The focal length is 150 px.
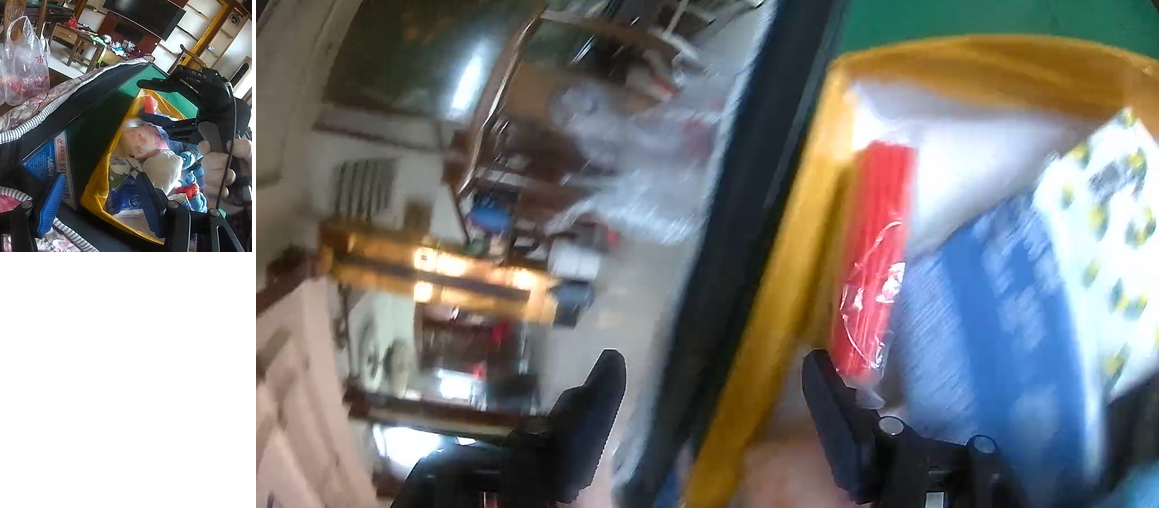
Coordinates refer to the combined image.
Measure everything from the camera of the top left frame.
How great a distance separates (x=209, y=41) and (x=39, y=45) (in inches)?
95.04

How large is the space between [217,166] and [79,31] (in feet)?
8.65

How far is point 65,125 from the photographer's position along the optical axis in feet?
0.63

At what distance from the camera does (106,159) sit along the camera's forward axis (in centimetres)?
14.7

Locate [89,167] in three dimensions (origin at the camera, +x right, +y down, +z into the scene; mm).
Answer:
(-45, 52, 179)

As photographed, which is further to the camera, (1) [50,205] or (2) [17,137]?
(2) [17,137]

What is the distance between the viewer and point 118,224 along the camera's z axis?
4.40 inches

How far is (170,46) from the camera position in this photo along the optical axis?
2171 mm

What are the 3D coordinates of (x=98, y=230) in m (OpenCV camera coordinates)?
(-0.023, 0.104, 0.121)

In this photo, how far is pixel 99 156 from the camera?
0.648 ft

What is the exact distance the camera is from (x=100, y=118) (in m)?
0.25

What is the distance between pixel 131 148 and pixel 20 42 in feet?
1.60

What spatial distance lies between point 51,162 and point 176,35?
2588mm

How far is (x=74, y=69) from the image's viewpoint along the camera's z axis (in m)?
1.77

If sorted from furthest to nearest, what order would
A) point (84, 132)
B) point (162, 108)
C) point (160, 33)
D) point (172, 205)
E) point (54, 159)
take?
point (160, 33) > point (162, 108) > point (84, 132) > point (54, 159) > point (172, 205)

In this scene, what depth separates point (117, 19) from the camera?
2.13m

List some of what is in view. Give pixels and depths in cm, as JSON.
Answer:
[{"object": "blue tissue pack", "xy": [128, 197], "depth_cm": 14.8}, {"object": "yellow-walled box", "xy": [94, 181], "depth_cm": 13.0}, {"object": "pink pack", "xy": [139, 140], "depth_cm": 22.3}]

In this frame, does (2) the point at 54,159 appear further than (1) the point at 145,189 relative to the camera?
Yes
